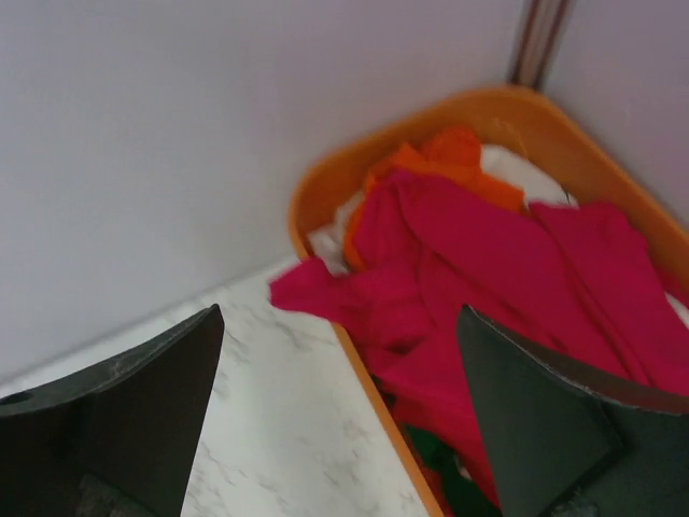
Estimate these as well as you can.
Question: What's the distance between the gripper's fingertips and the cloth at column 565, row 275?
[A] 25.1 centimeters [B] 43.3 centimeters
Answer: [A]

